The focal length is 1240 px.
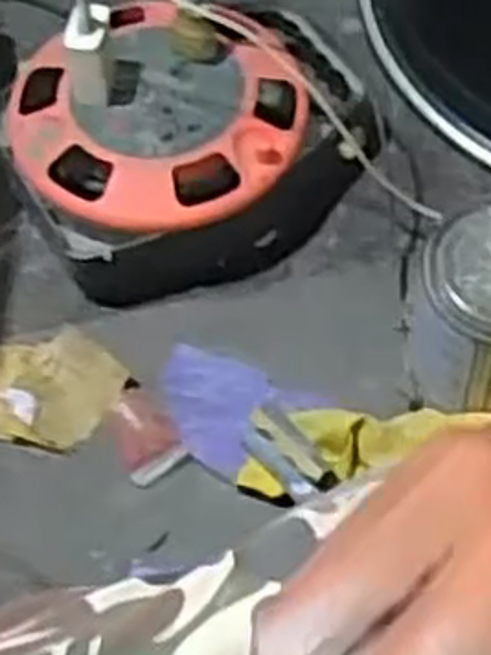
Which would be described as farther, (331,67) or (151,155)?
(331,67)

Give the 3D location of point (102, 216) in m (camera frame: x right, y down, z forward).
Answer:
(-0.094, -0.073, 0.821)

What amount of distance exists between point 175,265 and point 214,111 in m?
0.114

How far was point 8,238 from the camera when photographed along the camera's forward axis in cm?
89.7

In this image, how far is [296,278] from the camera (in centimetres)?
87.7

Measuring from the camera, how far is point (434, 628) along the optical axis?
25.4 centimetres

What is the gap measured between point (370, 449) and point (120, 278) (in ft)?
0.722

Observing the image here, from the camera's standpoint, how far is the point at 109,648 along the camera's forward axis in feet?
1.113

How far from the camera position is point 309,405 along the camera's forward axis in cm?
81.5

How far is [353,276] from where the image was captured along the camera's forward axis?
2.882ft

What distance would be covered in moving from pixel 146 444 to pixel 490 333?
23.5cm

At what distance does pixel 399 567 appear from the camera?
272mm

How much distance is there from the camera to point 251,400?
2.698 ft

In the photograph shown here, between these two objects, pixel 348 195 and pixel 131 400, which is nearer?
pixel 131 400

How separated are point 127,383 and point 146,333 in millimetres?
52

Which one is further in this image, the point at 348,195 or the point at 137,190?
the point at 348,195

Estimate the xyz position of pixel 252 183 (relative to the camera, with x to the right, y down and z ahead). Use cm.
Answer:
(0.5, -9.6, 82.4)

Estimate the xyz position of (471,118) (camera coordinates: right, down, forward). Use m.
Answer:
(0.173, -0.159, 0.930)

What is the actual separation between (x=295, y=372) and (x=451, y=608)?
22.70 inches

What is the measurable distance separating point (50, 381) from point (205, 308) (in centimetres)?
11.3

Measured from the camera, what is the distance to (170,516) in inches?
30.93
